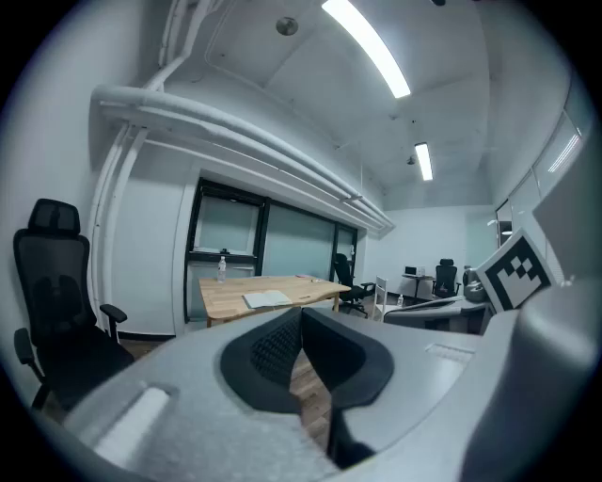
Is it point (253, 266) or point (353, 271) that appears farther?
point (353, 271)

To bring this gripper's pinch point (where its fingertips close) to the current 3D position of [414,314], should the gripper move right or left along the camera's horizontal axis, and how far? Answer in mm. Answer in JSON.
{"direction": "right", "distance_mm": 121}

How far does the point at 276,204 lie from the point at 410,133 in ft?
9.21

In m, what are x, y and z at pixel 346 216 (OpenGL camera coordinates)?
(0.971, 0.480, -2.894)

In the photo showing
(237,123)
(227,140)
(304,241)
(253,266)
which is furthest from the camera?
(304,241)

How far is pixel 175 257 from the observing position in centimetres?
106.4

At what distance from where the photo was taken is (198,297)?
4.798 ft

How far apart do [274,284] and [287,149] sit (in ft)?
4.32

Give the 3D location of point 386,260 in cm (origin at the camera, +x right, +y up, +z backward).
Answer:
(257.9, -65.1, -388.4)

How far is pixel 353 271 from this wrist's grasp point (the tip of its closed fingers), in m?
3.85

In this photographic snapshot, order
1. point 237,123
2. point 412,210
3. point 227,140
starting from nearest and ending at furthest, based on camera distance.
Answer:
point 237,123
point 227,140
point 412,210

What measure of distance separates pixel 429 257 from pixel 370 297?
77.30 inches

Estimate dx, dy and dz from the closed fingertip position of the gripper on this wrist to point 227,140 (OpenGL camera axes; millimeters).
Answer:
(-669, 939, -938)

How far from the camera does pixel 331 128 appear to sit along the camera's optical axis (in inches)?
86.03

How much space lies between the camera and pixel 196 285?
4.761 feet

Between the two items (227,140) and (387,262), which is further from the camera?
(387,262)

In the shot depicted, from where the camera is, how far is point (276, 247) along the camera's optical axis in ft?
7.21

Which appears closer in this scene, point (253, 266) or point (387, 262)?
point (253, 266)

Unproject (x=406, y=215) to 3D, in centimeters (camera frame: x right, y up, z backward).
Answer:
(320.5, 71.4, -367.7)

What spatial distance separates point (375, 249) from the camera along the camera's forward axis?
13.007ft

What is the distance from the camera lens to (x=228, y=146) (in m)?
1.12

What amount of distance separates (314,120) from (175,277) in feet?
9.70

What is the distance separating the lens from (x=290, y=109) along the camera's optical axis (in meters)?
1.78

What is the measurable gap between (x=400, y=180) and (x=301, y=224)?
3.51 metres

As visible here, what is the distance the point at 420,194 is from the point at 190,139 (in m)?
5.27

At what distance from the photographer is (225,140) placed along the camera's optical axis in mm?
1043

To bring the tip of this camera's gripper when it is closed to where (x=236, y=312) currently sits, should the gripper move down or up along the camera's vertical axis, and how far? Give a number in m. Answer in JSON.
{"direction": "down", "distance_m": 0.355}
